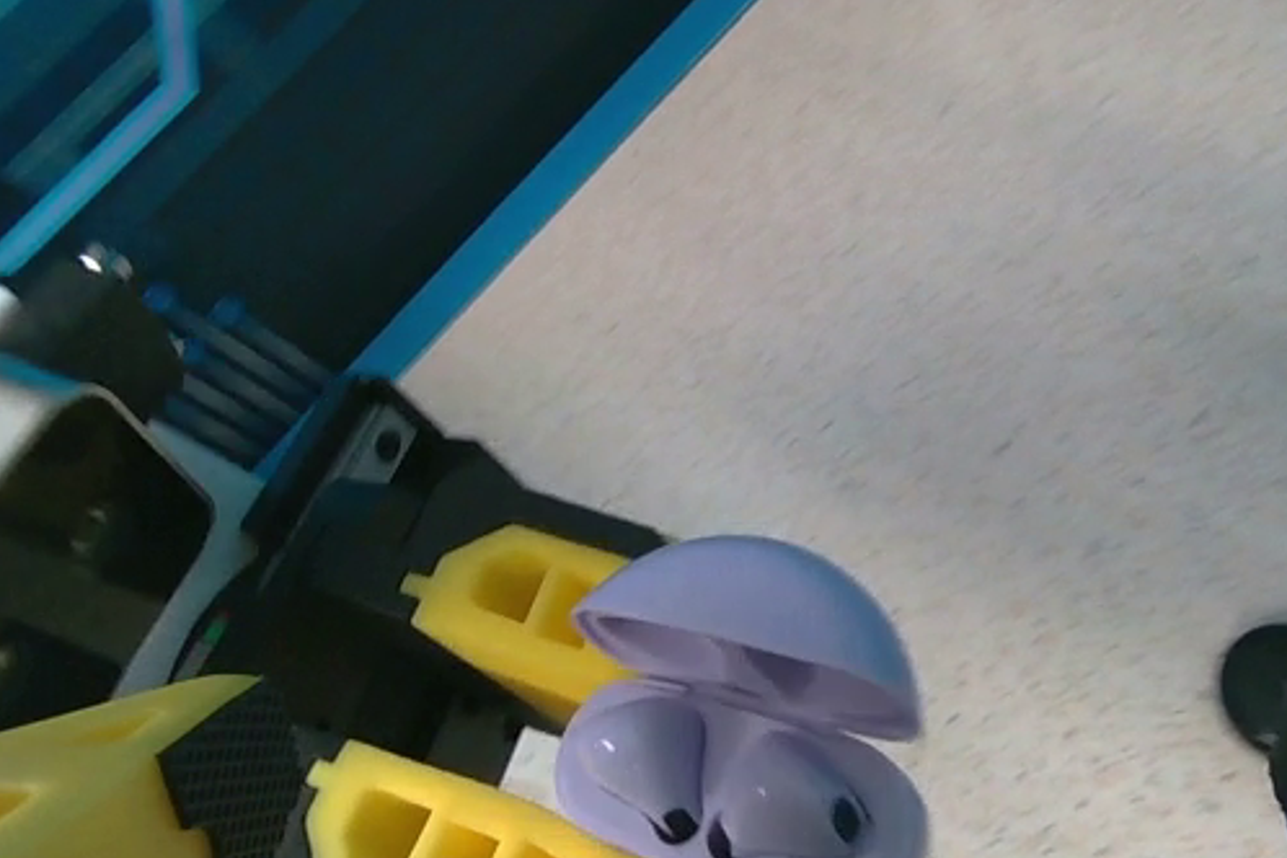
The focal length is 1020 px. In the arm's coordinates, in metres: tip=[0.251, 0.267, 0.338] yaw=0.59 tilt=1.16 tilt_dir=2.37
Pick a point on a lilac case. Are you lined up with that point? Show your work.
Lilac case: at (742, 629)
Going straight down, the gripper lands at: (904, 805)
Gap right in the image: about -0.011 m
Gap up in the image: about 0.017 m
Image right, in the arm's axes = (cos(yaw), sin(yaw)) = (cos(0.59), sin(0.59)) = (0.831, 0.556)
Image up, in the arm's axes = (-sin(yaw), cos(yaw)) = (-0.556, 0.831)
Move = gap right * image right + gap up * image up = -0.011 * (0.831, 0.556) + 0.017 * (-0.556, 0.831) = (-0.019, 0.008) m
Target = tip + move = (0.251, 0.267) + (-0.019, 0.008) = (0.232, 0.275) m
Distance to move = sqrt((-0.019)^2 + 0.008^2) = 0.021 m
Lined up (within 0.02 m)? 0.021 >= 0.02, so no
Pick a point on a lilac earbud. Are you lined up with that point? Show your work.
Lilac earbud: at (781, 805)
Going straight down, the gripper lands at: (904, 805)
Gap right in the image: about -0.011 m
Gap up in the image: about -0.001 m
Image right, in the arm's axes = (cos(yaw), sin(yaw)) = (cos(0.59), sin(0.59)) = (0.831, 0.556)
Image up, in the arm's axes = (-sin(yaw), cos(yaw)) = (-0.556, 0.831)
Move = gap right * image right + gap up * image up = -0.011 * (0.831, 0.556) + (-0.001) * (-0.556, 0.831) = (-0.009, -0.007) m
Target = tip + move = (0.251, 0.267) + (-0.009, -0.007) = (0.242, 0.260) m
Distance to move = sqrt((-0.009)^2 + (-0.007)^2) = 0.011 m
Lined up (within 0.02 m)? 0.011 < 0.02, so yes
